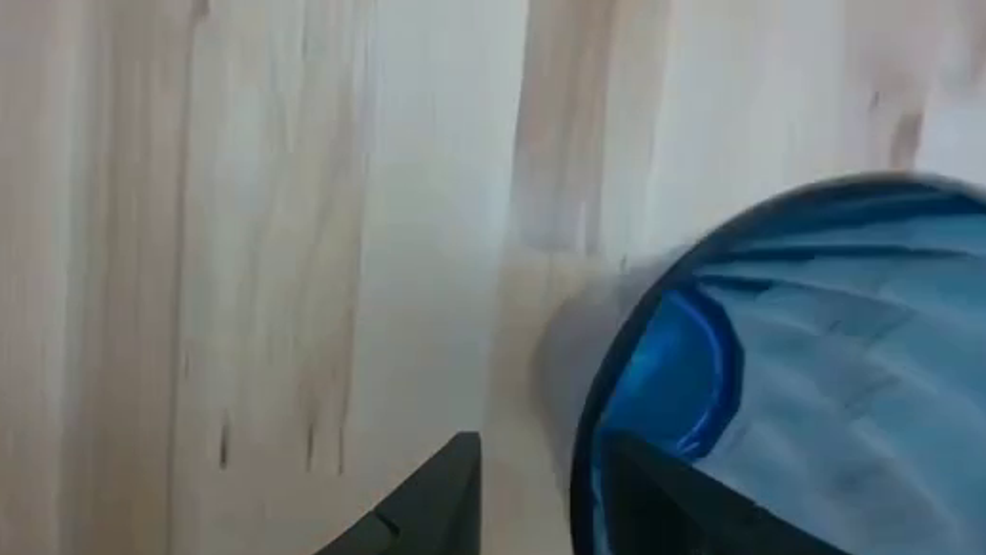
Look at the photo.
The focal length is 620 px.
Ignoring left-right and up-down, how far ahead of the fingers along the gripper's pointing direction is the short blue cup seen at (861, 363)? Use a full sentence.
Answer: Depth-wise, along the approach, the short blue cup seen at (861, 363) lies in front of the fingers by 9.0 cm.
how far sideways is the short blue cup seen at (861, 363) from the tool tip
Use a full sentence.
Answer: To line the gripper up with the short blue cup seen at (861, 363), it needs to move 11.2 cm right.
